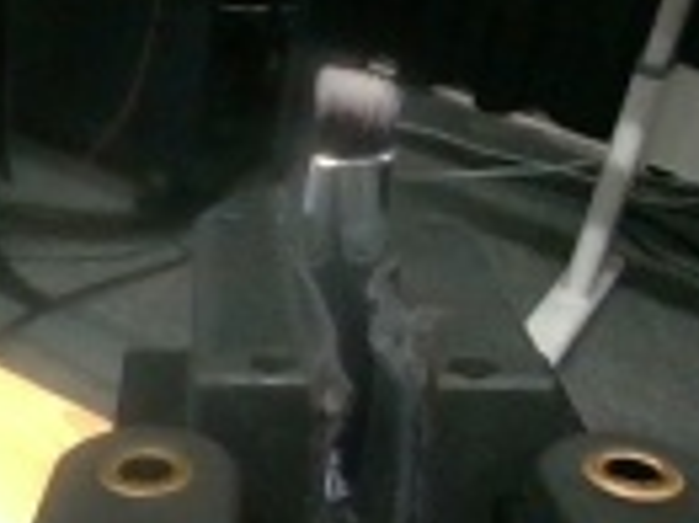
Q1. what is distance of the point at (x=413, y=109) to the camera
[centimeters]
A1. 223.7 cm

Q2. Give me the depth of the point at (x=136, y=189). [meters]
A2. 1.784 m

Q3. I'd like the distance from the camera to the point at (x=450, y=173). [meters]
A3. 2.076 m

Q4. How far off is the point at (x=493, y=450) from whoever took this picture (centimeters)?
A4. 7.9 cm

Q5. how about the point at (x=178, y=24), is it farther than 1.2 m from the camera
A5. yes

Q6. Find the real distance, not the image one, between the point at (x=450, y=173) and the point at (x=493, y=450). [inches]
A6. 79.2 in

